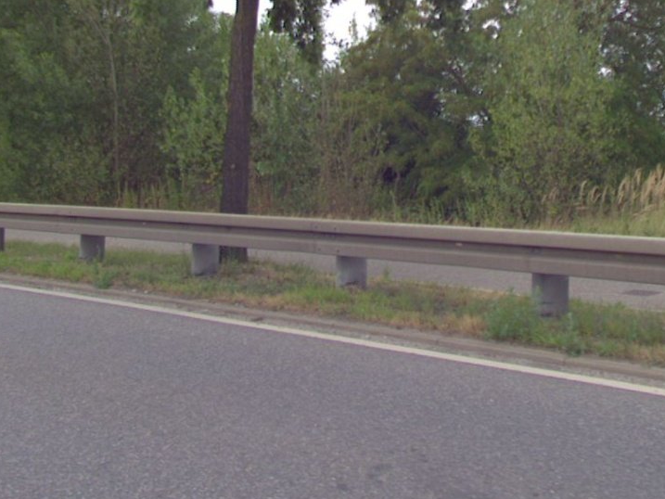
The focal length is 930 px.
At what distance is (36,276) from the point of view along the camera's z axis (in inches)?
483

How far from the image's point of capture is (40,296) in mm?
10235

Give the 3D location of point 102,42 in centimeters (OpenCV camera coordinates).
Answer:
(-539, -474, 2163)

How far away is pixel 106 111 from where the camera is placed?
2094 centimetres

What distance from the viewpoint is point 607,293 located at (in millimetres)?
6259

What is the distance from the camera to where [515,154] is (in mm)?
18624

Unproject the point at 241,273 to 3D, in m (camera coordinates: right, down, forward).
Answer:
(-0.97, 0.24, 10.11)

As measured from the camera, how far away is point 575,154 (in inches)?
702

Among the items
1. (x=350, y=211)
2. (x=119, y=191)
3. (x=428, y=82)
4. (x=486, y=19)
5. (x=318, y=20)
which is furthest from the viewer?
(x=486, y=19)

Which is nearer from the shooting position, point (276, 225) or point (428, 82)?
point (276, 225)

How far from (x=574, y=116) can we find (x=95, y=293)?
31.0ft

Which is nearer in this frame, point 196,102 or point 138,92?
point 196,102

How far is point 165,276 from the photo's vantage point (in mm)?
11762

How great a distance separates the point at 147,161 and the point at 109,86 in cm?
226

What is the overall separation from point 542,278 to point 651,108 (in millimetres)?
17113

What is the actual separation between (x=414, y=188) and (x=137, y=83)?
22.7ft

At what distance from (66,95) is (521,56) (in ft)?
30.4

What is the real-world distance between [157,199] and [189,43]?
355 centimetres

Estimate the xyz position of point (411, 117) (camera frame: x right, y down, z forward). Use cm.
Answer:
(179, -288, 2059)

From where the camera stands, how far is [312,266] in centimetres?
813

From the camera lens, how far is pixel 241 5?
9124mm

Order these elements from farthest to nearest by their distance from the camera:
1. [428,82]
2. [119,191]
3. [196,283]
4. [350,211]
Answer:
1. [428,82]
2. [119,191]
3. [350,211]
4. [196,283]

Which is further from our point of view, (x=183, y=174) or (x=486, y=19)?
(x=486, y=19)
